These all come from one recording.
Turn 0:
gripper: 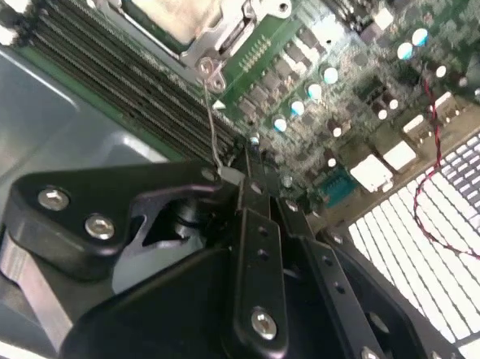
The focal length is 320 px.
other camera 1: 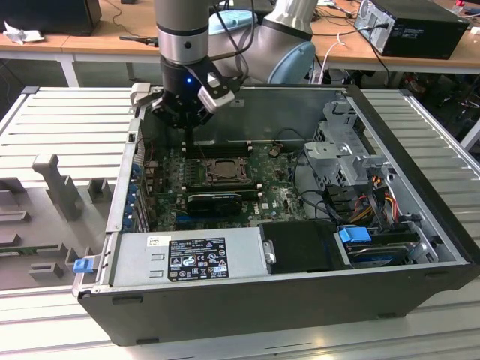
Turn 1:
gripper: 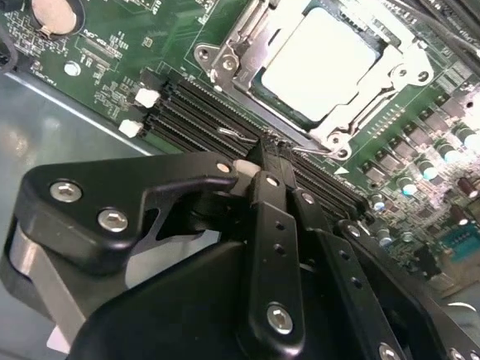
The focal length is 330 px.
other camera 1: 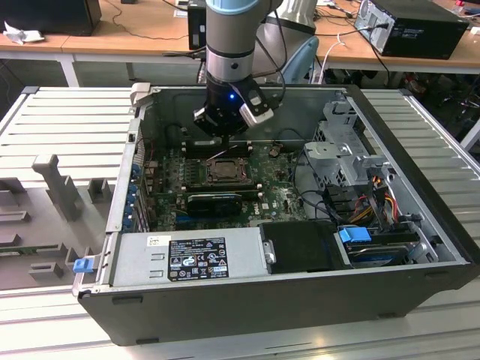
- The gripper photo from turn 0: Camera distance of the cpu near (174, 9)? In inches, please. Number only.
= 6.6
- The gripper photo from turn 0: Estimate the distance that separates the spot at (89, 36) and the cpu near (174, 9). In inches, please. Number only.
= 2.1
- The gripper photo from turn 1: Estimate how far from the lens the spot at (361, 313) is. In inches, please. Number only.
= 2.8
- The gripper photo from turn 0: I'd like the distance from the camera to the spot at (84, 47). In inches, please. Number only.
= 7.2
